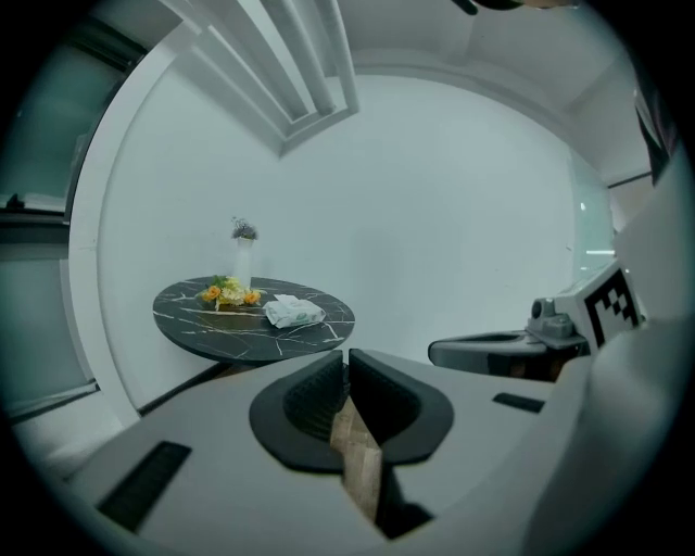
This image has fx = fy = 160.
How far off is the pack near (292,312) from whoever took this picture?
Around 48.1 centimeters.
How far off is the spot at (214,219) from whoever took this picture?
Around 70.2 centimeters.
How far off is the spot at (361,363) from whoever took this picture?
Around 8.8 centimeters.
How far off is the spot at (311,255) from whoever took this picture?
Around 102.2 centimeters.
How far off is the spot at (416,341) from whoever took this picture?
Around 91.3 centimeters.
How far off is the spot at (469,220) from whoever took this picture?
Around 79.2 centimeters.
